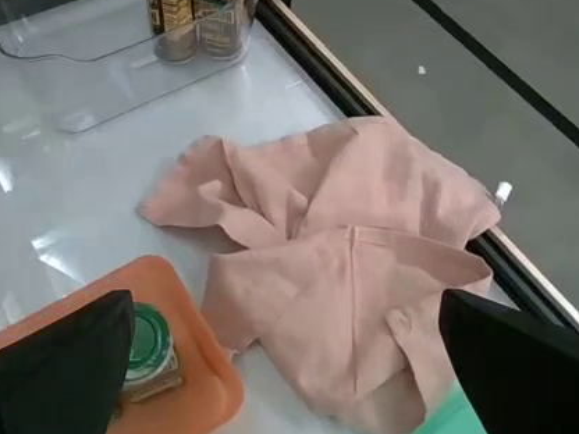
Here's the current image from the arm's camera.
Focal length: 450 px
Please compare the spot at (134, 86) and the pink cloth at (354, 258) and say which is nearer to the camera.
The pink cloth at (354, 258).
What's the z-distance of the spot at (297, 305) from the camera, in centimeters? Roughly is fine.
34 cm.
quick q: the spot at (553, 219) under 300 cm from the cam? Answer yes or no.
Yes.
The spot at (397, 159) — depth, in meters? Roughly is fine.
0.44 m.
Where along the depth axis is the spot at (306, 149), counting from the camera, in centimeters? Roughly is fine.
46 cm.
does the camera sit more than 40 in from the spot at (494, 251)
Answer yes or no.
No.
